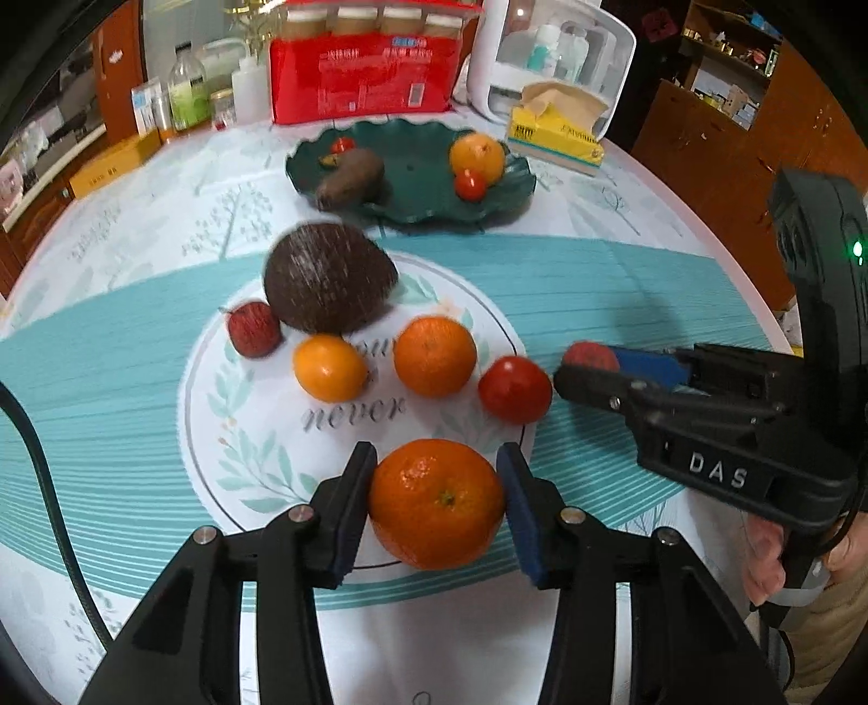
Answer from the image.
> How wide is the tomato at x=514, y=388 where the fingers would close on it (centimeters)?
3.7
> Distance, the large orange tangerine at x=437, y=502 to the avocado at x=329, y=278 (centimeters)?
11.1
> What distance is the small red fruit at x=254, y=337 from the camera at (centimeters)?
15.5
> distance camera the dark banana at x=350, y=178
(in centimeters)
18.7
